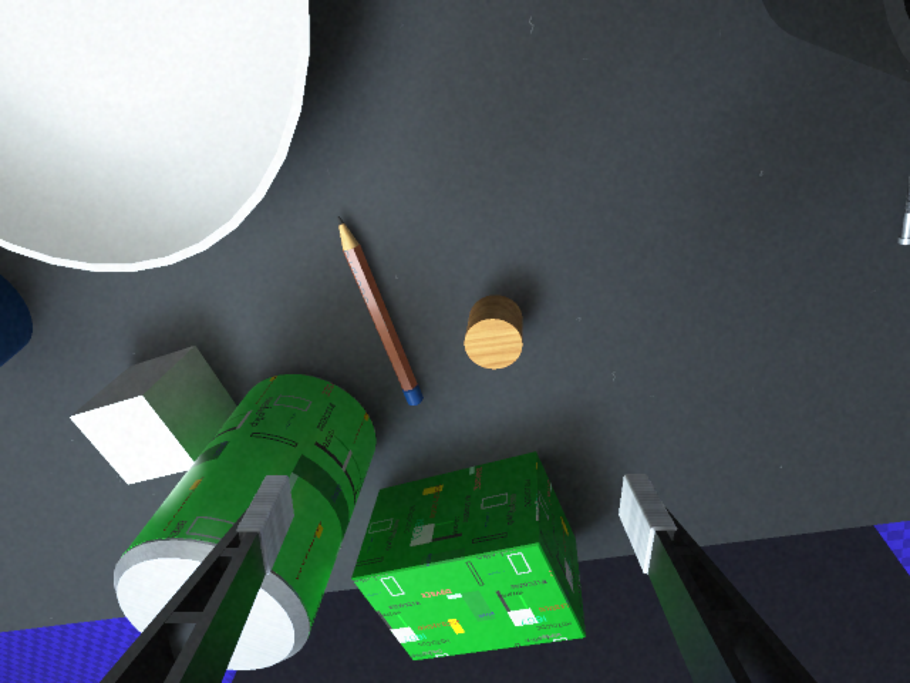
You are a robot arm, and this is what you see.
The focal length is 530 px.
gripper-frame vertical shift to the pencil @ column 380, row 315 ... Up by 22 mm
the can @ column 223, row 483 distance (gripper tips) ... 99 mm
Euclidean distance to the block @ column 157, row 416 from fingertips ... 157 mm
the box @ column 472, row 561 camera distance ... 236 mm
